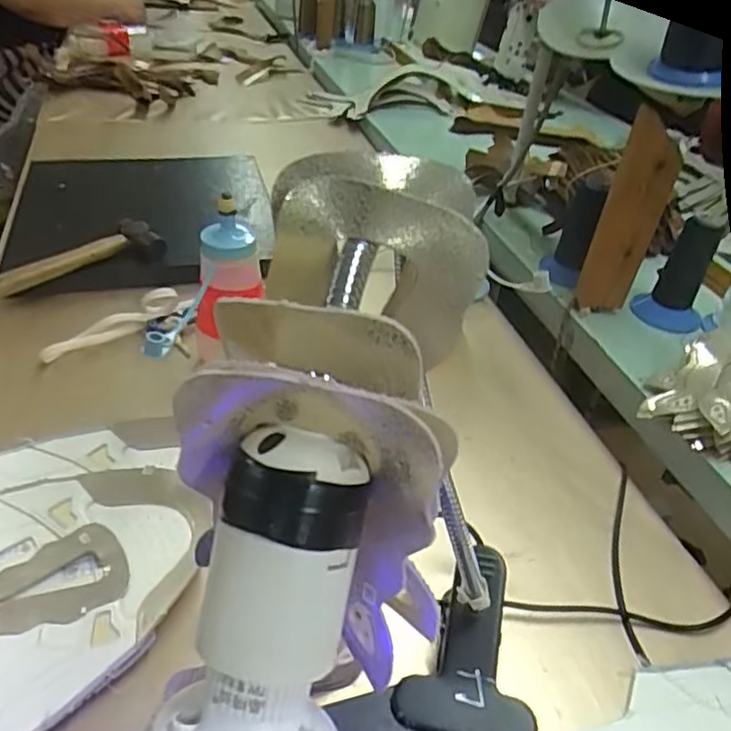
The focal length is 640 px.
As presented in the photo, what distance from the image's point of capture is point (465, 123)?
3.546ft

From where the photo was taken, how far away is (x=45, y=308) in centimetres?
63.5

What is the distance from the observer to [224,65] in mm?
1350

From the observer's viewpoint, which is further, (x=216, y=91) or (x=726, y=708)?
(x=216, y=91)

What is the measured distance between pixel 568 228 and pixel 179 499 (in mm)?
519

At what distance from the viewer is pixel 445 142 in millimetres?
1158

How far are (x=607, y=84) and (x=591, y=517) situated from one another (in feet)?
4.30

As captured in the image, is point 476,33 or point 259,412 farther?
point 476,33

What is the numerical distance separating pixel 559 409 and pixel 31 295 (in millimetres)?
526

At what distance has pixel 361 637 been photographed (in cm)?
20.9

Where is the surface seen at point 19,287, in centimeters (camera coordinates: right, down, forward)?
(-33.6, -7.5, 62.4)

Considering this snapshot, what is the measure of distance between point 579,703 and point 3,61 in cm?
166.4

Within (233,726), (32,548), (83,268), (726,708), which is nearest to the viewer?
(233,726)

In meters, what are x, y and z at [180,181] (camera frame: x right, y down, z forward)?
(-0.267, -0.265, 0.931)

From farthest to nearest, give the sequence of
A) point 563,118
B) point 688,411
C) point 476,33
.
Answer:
point 476,33 > point 563,118 > point 688,411

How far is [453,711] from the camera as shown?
33.4cm

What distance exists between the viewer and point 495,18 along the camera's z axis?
151.4 centimetres

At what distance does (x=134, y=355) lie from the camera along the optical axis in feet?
1.93

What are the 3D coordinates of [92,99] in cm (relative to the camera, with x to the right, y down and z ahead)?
(-46.9, -45.7, 110.4)

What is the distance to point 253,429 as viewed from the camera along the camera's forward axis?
0.17 meters

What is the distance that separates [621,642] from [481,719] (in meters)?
0.12

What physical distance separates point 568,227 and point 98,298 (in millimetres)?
515

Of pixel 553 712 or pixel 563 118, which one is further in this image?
pixel 563 118
